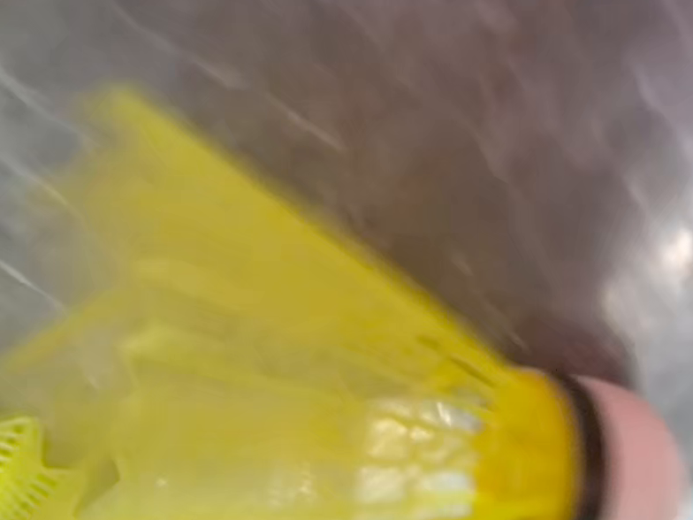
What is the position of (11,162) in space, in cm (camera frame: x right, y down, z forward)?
(-4.6, -1.2, 9.3)

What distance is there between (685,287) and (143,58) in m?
0.08

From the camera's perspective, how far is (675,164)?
77 millimetres

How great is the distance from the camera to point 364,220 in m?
0.09

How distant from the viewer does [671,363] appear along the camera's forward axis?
86mm

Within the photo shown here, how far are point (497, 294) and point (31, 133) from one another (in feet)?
0.23

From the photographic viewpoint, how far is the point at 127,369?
10.1 cm

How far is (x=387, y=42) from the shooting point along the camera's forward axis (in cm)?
7.9

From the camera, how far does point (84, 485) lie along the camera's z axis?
0.11m

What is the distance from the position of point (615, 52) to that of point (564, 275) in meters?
0.03

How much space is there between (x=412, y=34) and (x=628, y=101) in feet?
0.09

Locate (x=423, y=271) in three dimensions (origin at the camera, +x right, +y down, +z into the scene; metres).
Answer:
(0.012, 0.002, 0.088)

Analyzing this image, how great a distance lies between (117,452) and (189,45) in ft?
0.21

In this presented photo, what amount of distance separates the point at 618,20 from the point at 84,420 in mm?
100

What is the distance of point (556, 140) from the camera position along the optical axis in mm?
79

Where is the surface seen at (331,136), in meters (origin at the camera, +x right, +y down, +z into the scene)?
(-0.001, -0.015, 0.084)

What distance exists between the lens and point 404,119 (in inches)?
3.22

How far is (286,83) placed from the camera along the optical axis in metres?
0.08
